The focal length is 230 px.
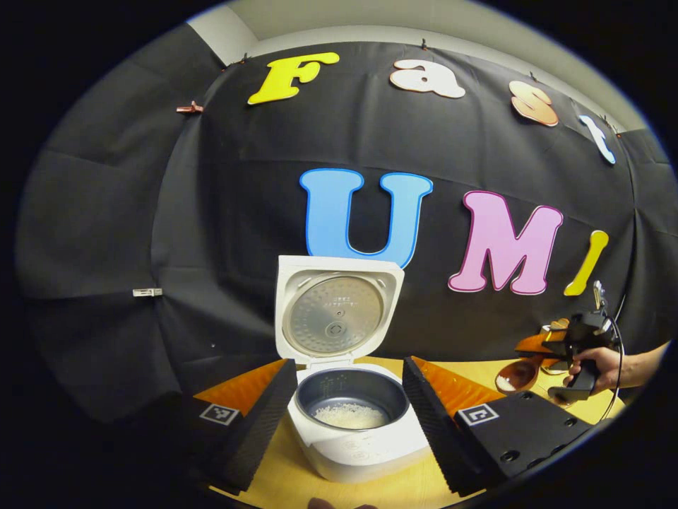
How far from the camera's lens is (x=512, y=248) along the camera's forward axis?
49.4 centimetres

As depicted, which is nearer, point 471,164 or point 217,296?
point 471,164

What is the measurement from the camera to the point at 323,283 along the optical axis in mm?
371

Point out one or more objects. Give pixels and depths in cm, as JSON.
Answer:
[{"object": "rice cooker", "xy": [351, 417], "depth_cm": 35.2}]

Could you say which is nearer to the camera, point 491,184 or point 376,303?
point 376,303

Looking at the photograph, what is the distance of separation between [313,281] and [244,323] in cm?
46.9

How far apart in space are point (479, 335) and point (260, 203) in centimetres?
82.6

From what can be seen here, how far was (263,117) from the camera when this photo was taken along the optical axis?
0.553 m

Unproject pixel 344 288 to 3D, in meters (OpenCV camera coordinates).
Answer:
(0.009, 0.068, 0.392)

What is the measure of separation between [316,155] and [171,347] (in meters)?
0.795

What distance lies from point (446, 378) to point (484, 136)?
685mm

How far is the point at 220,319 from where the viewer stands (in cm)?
65.9

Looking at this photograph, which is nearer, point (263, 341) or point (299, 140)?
point (299, 140)

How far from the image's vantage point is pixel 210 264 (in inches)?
25.26

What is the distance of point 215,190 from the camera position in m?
0.605

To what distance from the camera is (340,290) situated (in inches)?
15.34

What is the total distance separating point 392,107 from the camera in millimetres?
498

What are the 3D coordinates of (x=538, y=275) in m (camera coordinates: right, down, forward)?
(0.606, 0.068, 0.487)
